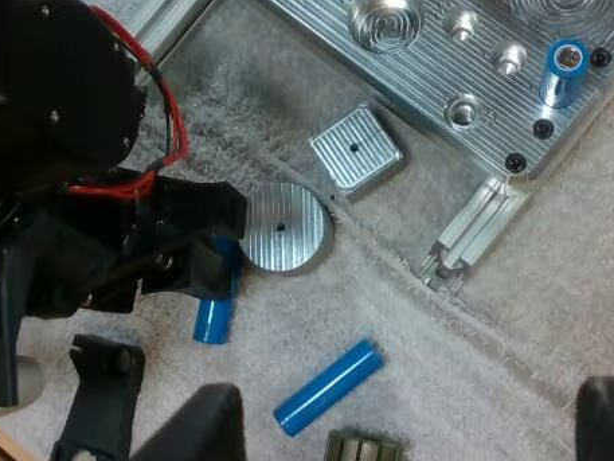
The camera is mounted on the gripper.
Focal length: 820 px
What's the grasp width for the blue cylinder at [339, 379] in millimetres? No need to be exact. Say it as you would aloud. Seventeen millimetres
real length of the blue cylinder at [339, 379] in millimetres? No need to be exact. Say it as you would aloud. Sixty-five millimetres
